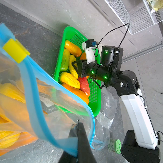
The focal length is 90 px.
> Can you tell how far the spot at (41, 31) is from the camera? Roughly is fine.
17 inches
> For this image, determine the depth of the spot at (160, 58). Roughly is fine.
28 inches
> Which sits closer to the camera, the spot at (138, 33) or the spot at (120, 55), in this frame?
The spot at (120, 55)
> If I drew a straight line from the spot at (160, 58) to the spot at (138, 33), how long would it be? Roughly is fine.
11 inches
